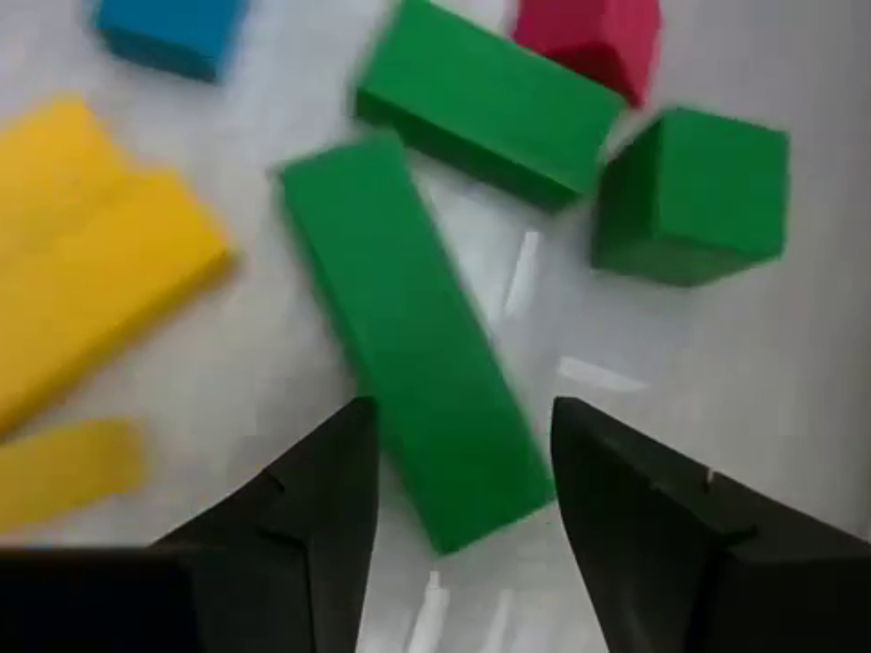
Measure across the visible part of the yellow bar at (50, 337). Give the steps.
Actual span ≈ 2.6 cm
Edge pixels: (6, 270), (77, 377)
Span in pixels = √((77 - 6)² + (377 - 270)²) = 128 px
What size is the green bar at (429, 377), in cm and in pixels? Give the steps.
Actual span ≈ 9.1 cm
Edge pixels: (327, 150), (497, 527)
Span in pixels = √((497 - 327)² + (527 - 150)²) = 414 px
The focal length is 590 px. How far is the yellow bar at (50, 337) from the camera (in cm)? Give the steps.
Distance from the camera = focal length × actual span / span in pixels = 590 × 2.6 / 128 = 12.0 cm
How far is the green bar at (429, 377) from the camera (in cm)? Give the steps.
Distance from the camera = focal length × actual span / span in pixels = 590 × 9.1 / 414 = 13.0 cm
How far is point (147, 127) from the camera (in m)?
0.142
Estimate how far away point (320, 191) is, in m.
0.130
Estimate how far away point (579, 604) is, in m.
0.135
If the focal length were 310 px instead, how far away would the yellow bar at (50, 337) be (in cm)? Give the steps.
Distance from the camera = focal length × actual span / span in pixels = 310 × 2.6 / 128 = 6.3 cm
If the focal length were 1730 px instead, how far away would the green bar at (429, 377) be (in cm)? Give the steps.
Distance from the camera = focal length × actual span / span in pixels = 1730 × 9.1 / 414 = 38.0 cm
